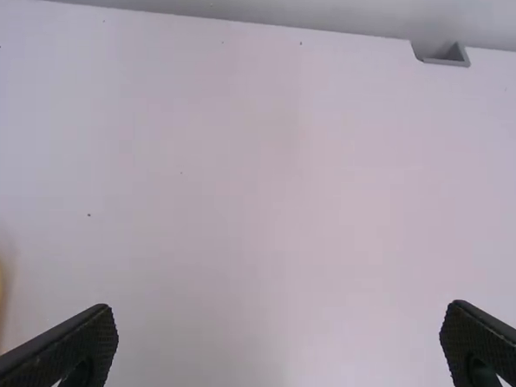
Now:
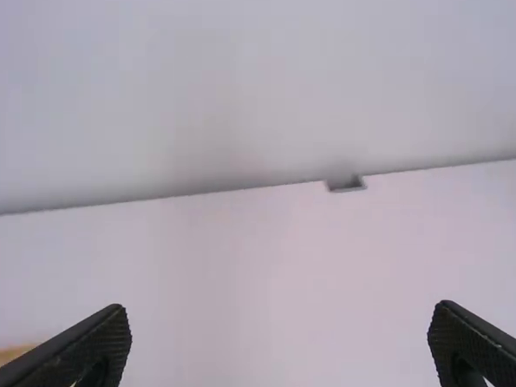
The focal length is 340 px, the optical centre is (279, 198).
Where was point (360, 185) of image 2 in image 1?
[461, 59]
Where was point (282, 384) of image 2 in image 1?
[343, 350]
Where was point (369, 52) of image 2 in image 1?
out of view
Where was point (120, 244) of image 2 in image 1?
[78, 78]
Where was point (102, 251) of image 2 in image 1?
[45, 84]
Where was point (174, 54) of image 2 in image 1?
out of view
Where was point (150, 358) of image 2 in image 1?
[128, 285]
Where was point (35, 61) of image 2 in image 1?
out of view
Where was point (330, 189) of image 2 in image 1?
[418, 57]
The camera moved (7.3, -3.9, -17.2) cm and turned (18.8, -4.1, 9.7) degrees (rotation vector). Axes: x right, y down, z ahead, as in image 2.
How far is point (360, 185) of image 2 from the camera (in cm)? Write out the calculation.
In image 1: (461, 59)
Lens distortion: small
With the camera's turn undone = (461, 59) rotated by (-18.8, 4.1, -9.7) degrees = (460, 146)
Shift in x = 460 - 360 = 100 px
Pixels from centre = 460 - 279 = 181 px
Depth = (focal length · move right - pixels from centre · move ahead) / shift = (340 · 7.3 - 181 · (-17.2)) / 100 = (2482 - (-3113.2)) / 100 = 5595.2 / 100 = 56.0 cm
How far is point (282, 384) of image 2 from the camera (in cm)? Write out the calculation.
In image 1: (343, 350)
Lens distortion: small
With the camera's turn undone = (343, 350) rotated by (-18.8, 4.1, -9.7) degrees = (430, 498)
Shift in x = 430 - 282 = 148 px
Pixels from centre = 430 - 279 = 151 px
Depth = (focal length · move right - pixels from centre · move ahead) / shift = (340 · 7.3 - 151 · (-17.2)) / 148 = (2482 - (-2597.2)) / 148 = 5079.2 / 148 = 34.3 cm
